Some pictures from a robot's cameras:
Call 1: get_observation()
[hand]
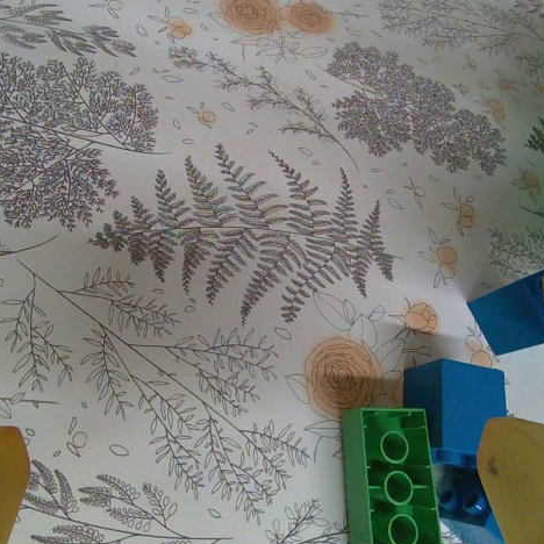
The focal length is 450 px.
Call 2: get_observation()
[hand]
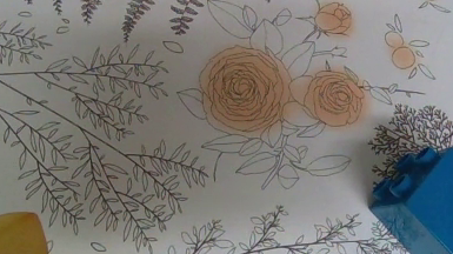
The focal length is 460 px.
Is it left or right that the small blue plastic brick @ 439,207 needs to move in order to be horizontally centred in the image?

left

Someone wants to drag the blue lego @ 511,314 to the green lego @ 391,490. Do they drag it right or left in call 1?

left

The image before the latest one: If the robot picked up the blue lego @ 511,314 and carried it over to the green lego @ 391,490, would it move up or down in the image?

down

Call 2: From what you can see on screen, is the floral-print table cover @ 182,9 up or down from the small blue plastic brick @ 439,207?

up

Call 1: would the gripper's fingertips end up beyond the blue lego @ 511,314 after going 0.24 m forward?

yes

